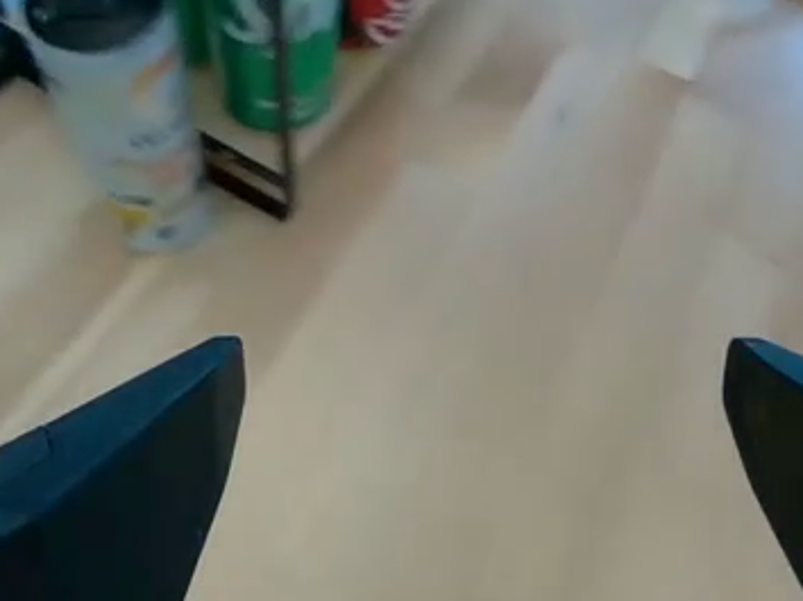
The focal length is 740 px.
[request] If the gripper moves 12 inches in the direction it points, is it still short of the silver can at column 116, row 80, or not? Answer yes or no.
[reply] No.
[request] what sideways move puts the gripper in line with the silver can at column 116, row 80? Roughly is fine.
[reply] 5 inches left.
